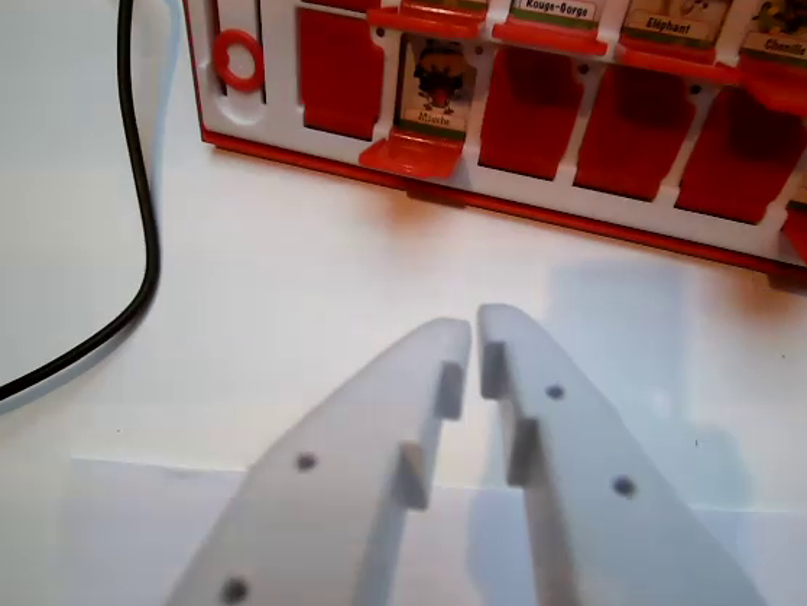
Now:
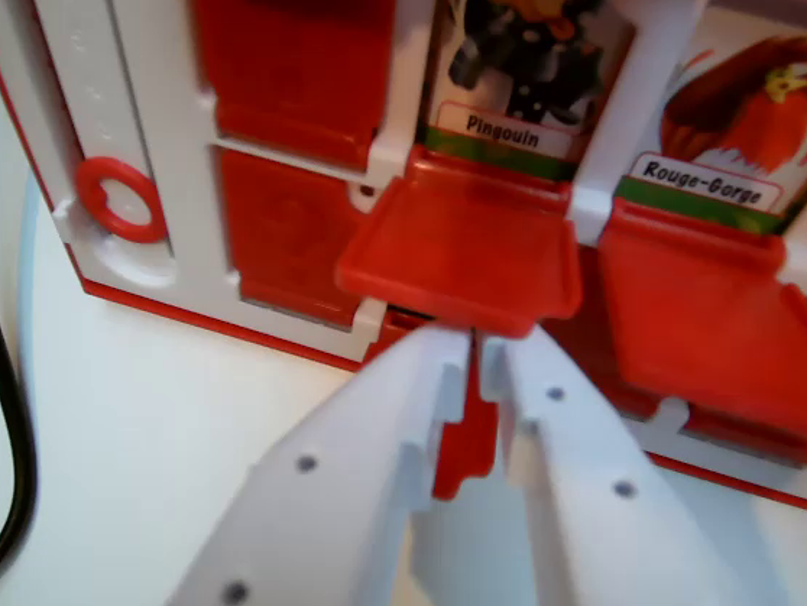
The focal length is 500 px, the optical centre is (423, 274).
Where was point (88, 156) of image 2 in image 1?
[222, 30]
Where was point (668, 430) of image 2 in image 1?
[566, 184]
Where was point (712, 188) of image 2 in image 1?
[562, 10]
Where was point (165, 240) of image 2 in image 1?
[261, 88]
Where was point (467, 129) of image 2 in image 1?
out of view
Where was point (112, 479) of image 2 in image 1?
[212, 264]
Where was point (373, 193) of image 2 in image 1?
[384, 33]
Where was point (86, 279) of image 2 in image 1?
[205, 130]
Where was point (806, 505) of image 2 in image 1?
[665, 244]
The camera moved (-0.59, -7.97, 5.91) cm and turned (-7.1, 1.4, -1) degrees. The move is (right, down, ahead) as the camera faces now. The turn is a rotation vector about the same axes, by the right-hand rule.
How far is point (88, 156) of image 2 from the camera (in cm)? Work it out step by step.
Match in image 1: (222, 30)
Lens distortion: small
With the camera's turn undone = (222, 30) rotated by (7.1, -1.4, 1) degrees = (197, -59)
Shift in y = -59 - 156 = -215 px
Pixels from centre = -59 - 274 = -333 px
Depth = (focal length · move down - pixels from centre · move ahead) / shift = (500 · (-7.97) - (-333) · 5.91) / (-215) = (-3985 - (-1968.03)) / (-215) = -2016.97 / (-215) = 9.4 cm
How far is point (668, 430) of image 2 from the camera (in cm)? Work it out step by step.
Match in image 1: (566, 184)
Lens distortion: small
With the camera's turn undone = (566, 184) rotated by (7.1, -1.4, 1) degrees = (559, 122)
Shift in y = 122 - 430 = -308 px
Pixels from centre = 122 - 274 = -152 px
Depth = (focal length · move down - pixels from centre · move ahead) / shift = (500 · (-7.97) - (-152) · 5.91) / (-308) = (-3985 - (-898.32)) / (-308) = -3086.68 / (-308) = 10.0 cm
